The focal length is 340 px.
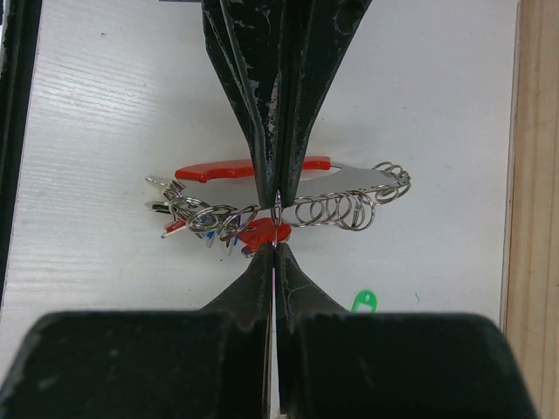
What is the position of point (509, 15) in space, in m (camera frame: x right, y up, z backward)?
(0.228, 0.194, -0.334)

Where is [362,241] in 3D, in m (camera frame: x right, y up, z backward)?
(0.068, -0.025, -0.280)

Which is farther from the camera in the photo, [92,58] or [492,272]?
[492,272]

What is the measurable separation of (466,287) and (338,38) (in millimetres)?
304

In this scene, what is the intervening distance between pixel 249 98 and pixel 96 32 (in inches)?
6.32

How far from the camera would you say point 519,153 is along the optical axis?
0.33 meters

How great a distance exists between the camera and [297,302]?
0.08 m

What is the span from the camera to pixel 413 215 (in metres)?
0.30

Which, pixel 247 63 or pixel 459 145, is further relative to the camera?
pixel 459 145

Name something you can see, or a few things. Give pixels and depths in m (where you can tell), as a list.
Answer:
- red tag (265, 233): 0.159 m
- keyring (336, 177)

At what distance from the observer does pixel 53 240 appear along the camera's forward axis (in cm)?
20.1

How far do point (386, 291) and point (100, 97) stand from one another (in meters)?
0.26

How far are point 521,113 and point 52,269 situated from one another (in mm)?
413

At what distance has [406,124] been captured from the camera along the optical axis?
293 millimetres

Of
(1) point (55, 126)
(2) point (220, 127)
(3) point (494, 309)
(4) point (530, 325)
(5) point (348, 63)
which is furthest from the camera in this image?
(3) point (494, 309)

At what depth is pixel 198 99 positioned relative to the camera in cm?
23.0

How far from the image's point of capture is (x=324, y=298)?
8.6cm

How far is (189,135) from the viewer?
22.8 cm
